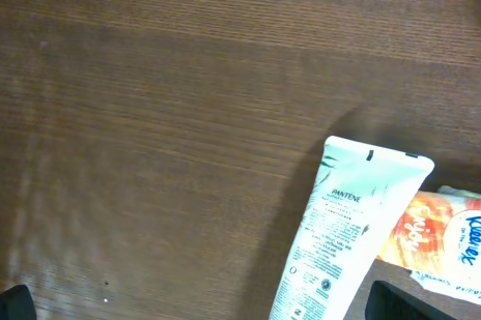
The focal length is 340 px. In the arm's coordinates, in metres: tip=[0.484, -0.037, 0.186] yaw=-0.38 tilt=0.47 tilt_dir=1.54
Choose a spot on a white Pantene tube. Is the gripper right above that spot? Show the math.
White Pantene tube: at (371, 176)
Spot straight below the gripper: (241, 219)
Gap right in the picture ≈ 0.091 m
Gap up in the picture ≈ 0.036 m
Picture right, in the arm's axes = (cos(yaw), sin(yaw)) = (cos(-0.38), sin(-0.38)) = (0.929, -0.371)
Picture up, in the arm's axes = (-sin(yaw), cos(yaw)) = (0.371, 0.929)
Move = gap right × picture right + gap up × picture up = 0.091 × (0.929, -0.371) + 0.036 × (0.371, 0.929) = (0.098, 0.000) m
Target = tip + move = (0.484, -0.037) + (0.098, 0.000) = (0.582, -0.037) m
Distance to move = √(0.098² + 0.000²) = 0.098 m
Lined up (within 0.02 m)? 0.098 ≥ 0.02, so no
